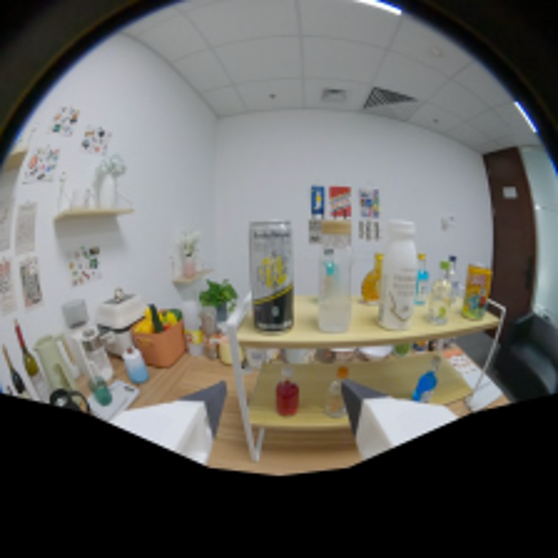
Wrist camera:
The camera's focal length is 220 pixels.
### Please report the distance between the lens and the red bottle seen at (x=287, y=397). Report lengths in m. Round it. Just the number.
0.31

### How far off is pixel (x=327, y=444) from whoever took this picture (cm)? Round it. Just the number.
39

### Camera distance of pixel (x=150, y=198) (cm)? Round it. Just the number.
105

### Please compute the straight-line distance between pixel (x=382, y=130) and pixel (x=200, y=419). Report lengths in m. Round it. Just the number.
2.57

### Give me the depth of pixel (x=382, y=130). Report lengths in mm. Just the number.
1691

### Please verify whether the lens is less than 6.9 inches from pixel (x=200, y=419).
Yep

